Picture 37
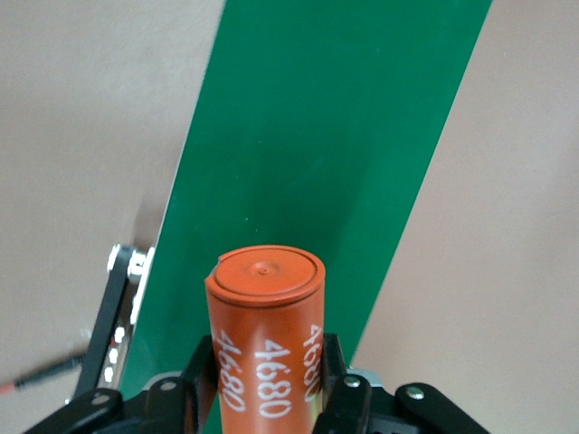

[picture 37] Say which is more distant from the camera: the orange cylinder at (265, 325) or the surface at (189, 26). the surface at (189, 26)
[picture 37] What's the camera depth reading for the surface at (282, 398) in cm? 12.4 cm
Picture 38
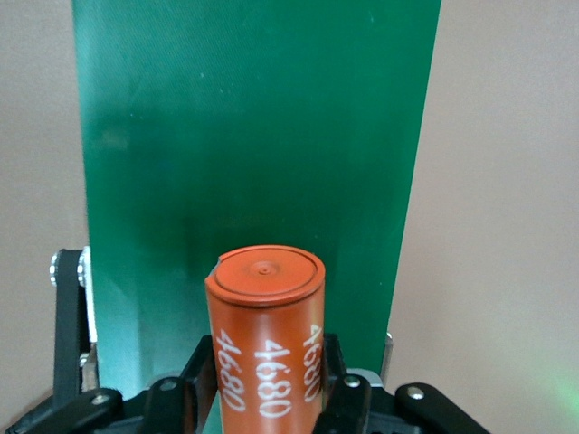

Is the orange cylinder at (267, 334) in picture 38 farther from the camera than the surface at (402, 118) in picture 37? no
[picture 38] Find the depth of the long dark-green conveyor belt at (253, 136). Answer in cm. 15.3 cm
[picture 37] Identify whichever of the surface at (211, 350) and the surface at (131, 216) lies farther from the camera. the surface at (131, 216)
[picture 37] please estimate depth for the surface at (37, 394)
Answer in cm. 27.6 cm
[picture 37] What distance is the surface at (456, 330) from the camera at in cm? 36.2 cm
